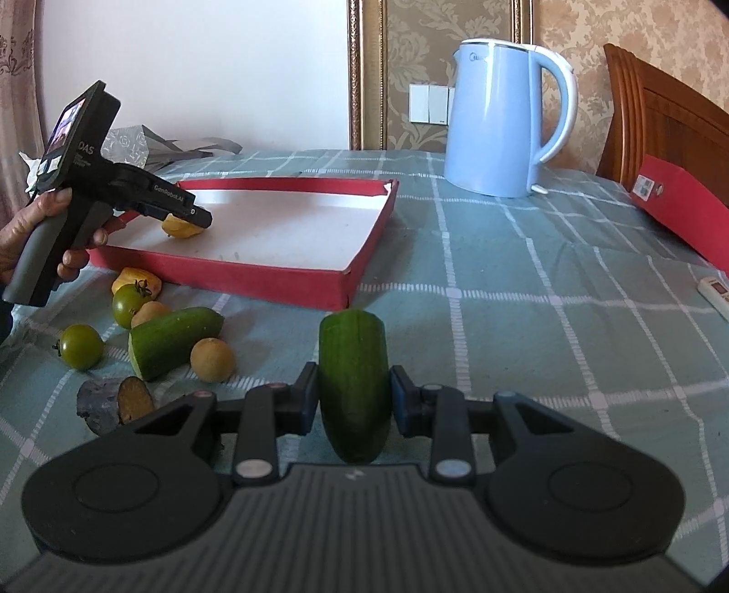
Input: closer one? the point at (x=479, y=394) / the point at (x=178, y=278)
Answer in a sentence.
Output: The closer one is the point at (x=479, y=394).
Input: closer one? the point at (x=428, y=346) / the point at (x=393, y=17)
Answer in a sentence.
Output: The closer one is the point at (x=428, y=346).
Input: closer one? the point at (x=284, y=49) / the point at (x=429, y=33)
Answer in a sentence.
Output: The closer one is the point at (x=429, y=33).
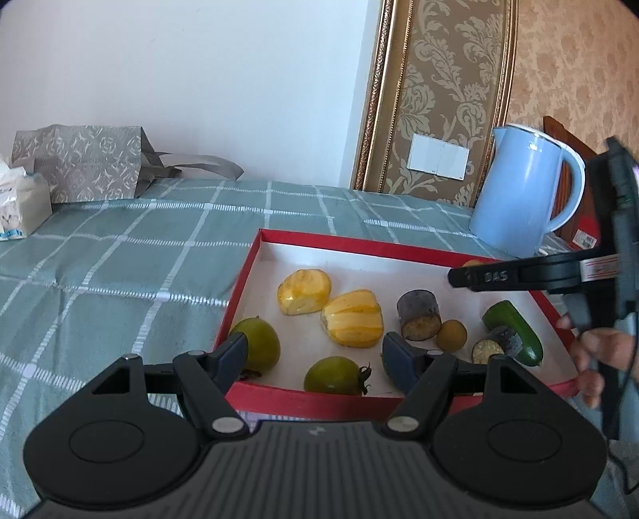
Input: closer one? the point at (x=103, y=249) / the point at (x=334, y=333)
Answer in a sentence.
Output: The closer one is the point at (x=334, y=333).
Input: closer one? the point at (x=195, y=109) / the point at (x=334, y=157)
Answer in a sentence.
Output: The closer one is the point at (x=195, y=109).
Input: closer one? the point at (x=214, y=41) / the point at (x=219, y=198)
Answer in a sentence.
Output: The closer one is the point at (x=219, y=198).
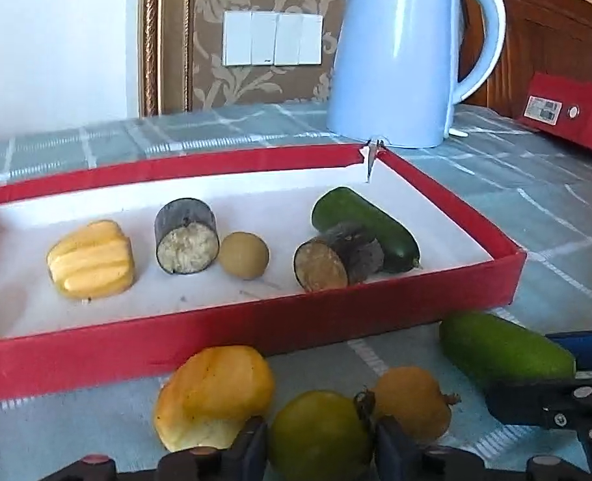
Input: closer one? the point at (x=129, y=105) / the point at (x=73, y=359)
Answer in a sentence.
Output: The closer one is the point at (x=73, y=359).
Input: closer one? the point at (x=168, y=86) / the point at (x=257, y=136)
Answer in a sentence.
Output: The closer one is the point at (x=257, y=136).
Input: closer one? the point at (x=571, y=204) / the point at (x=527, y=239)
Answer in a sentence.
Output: The closer one is the point at (x=527, y=239).
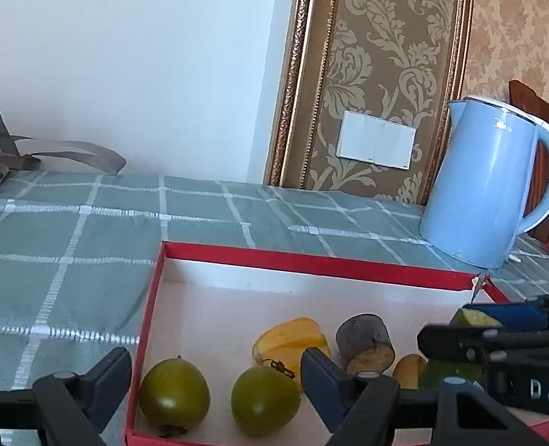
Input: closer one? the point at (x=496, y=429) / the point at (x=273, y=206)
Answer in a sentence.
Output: The closer one is the point at (x=496, y=429).
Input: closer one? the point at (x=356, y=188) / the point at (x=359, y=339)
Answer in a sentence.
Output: The closer one is the point at (x=359, y=339).
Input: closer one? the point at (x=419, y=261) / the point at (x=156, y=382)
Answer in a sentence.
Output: The closer one is the point at (x=156, y=382).
